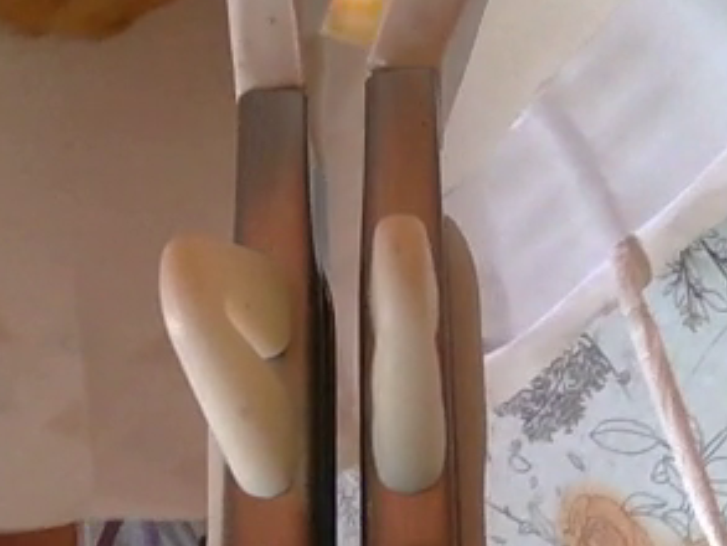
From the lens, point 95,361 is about 218 mm away.
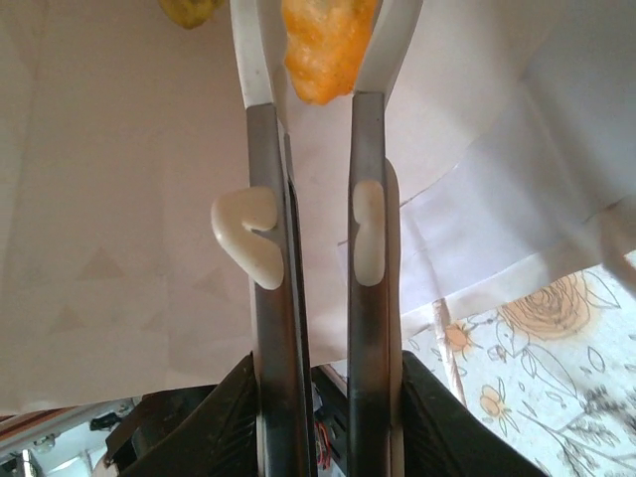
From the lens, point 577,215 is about 138 mm away.
